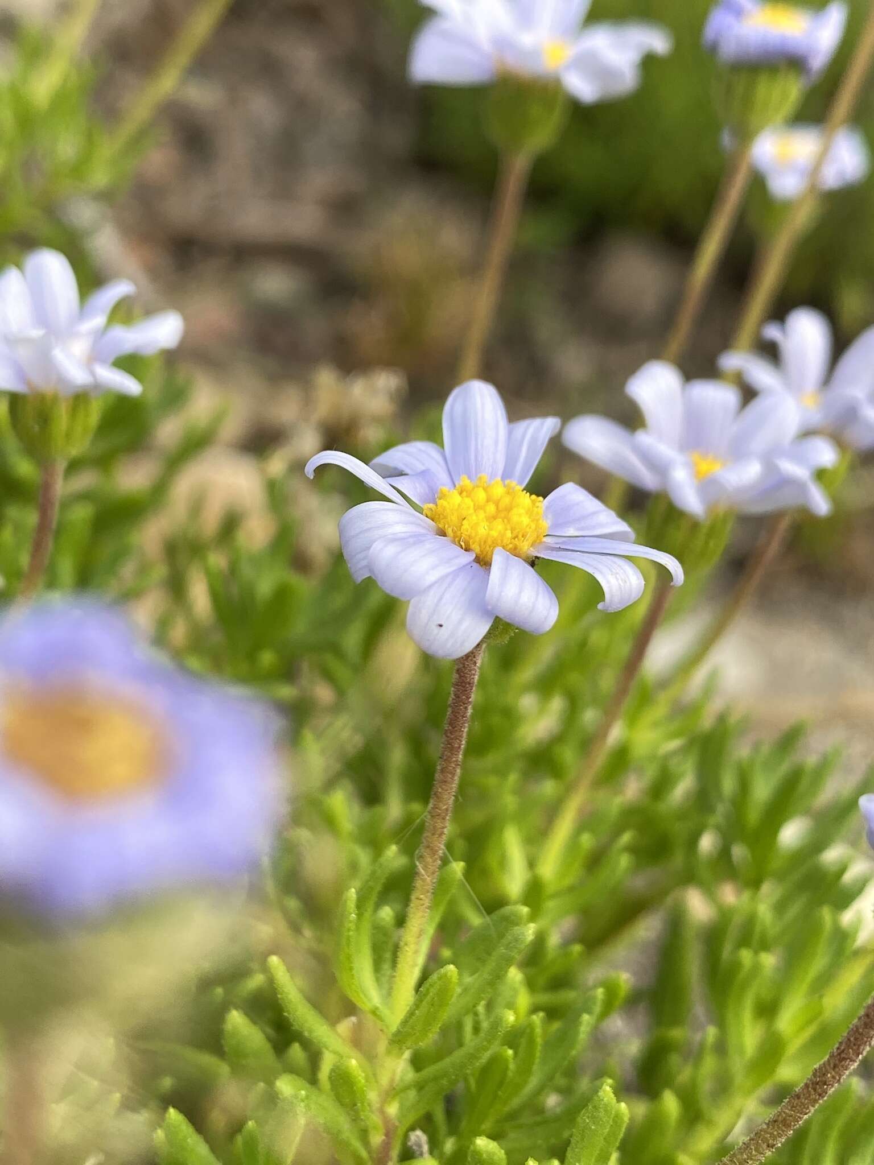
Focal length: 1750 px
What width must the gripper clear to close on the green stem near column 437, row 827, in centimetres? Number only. 0.2
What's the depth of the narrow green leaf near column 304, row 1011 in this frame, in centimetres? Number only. 14.9
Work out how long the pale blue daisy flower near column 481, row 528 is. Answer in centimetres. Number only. 3.2
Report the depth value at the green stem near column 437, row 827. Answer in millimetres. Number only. 145
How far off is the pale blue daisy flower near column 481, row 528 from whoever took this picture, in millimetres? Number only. 144
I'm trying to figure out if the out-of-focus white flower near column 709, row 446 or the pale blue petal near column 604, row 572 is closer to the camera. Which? pale blue petal
